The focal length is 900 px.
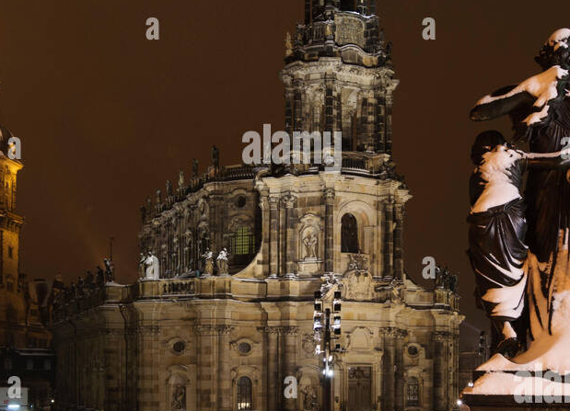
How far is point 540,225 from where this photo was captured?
8.10m

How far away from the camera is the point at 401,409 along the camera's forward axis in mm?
57207

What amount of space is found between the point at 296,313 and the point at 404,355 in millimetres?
8008

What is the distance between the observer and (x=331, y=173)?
2240 inches

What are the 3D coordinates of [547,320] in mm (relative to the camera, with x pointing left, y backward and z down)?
(-2277, -7799, 997)

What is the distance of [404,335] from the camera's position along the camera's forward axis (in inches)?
2308

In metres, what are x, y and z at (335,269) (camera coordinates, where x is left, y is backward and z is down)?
(-3.20, -56.67, 4.05)

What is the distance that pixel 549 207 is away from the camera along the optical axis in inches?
318

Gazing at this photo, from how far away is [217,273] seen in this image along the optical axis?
187 feet

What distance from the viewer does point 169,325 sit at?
5693 cm

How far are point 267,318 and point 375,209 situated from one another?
9.95 m

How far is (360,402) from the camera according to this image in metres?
56.3

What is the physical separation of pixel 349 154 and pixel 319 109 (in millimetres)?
3675

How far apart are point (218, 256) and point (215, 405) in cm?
1077

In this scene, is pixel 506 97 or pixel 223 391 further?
pixel 223 391

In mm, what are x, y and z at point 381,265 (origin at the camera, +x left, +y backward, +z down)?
(-6304, -58548, 3886)

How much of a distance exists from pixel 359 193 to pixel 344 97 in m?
6.86

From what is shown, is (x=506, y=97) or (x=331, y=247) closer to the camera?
(x=506, y=97)

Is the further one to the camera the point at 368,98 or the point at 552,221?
the point at 368,98

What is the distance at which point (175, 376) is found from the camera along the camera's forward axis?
56.6 metres

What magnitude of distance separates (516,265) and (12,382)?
227 ft
